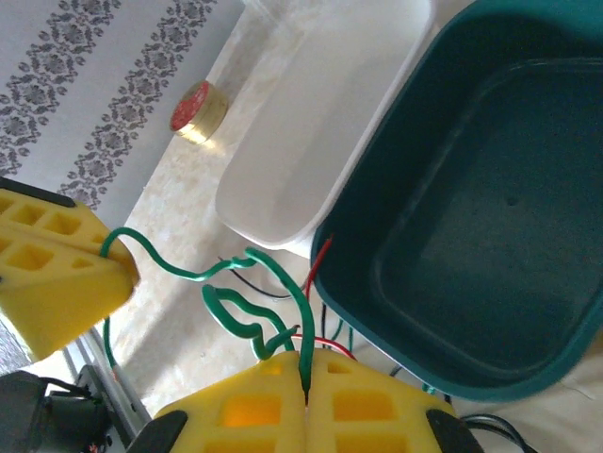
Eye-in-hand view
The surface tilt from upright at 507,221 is 90°.
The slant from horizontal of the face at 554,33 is 90°.
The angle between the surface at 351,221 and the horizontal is 85°.
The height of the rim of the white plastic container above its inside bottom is 7 cm.
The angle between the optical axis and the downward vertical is 48°.
